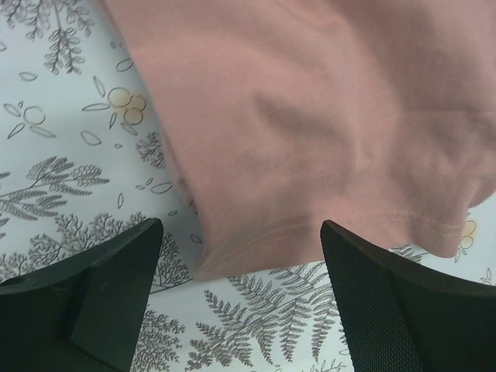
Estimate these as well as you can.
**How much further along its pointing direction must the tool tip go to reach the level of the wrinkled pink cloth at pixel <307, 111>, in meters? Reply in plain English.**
To be level with the wrinkled pink cloth at pixel <307, 111>, the gripper must still advance 0.013 meters.

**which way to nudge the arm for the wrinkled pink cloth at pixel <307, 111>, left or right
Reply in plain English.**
From the hand's current position, the wrinkled pink cloth at pixel <307, 111> is to the right.

